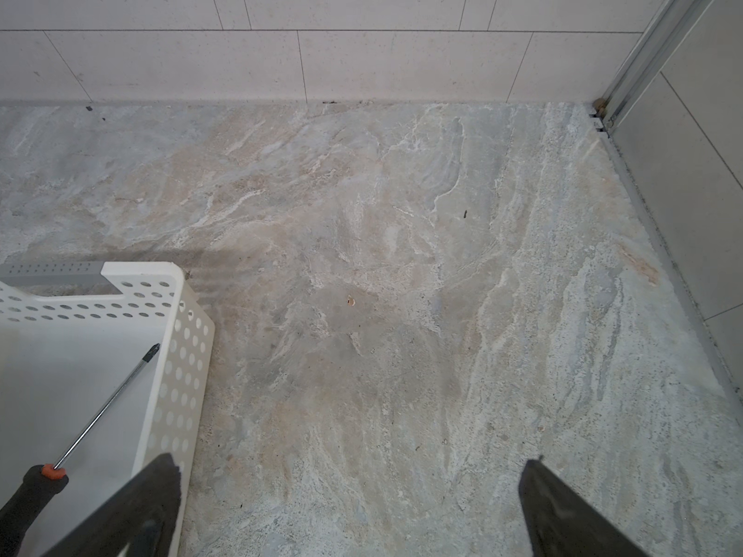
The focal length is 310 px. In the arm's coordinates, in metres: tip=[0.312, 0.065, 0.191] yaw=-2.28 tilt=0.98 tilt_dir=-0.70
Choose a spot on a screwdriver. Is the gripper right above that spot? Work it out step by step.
Screwdriver: at (5, 527)
Going straight down, the gripper lands at: (370, 475)
Error right in the picture ≈ -0.251 m
Error up in the picture ≈ -0.032 m
Picture right, in the arm's axes = (cos(yaw), sin(yaw)) = (cos(-2.28), sin(-2.28)) = (-0.651, -0.759)
Picture up, in the arm's axes = (-sin(yaw), cos(yaw)) = (0.759, -0.651)
Move = error right × picture right + error up × picture up = -0.251 × (-0.651, -0.759) + (-0.032) × (0.759, -0.651) = (0.139, 0.211) m
Target = tip + move = (0.312, 0.065) + (0.139, 0.211) = (0.451, 0.276) m
Length of the move = √(0.139² + 0.211²) = 0.253 m
Lined up (within 0.02 m)? 0.253 ≥ 0.02, so no
